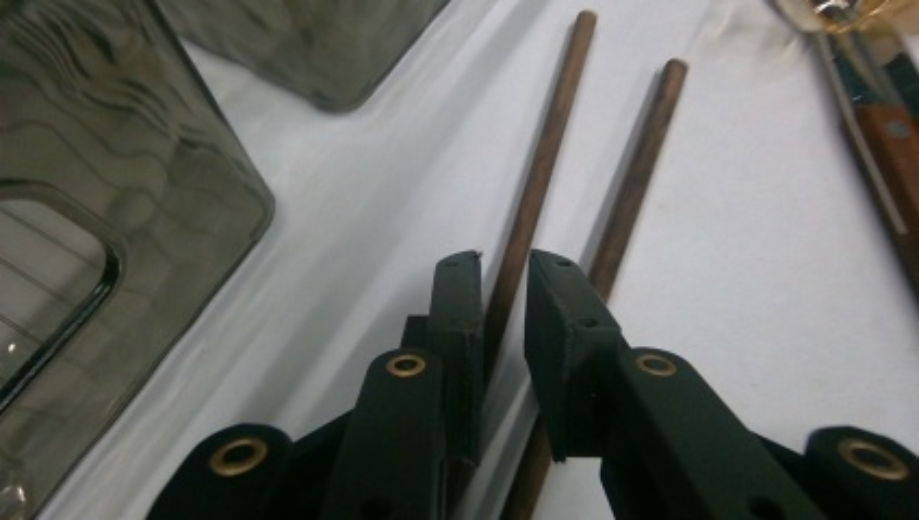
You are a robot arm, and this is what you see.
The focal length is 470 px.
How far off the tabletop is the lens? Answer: 11.6 centimetres
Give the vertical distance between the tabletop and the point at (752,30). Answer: 0.0 centimetres
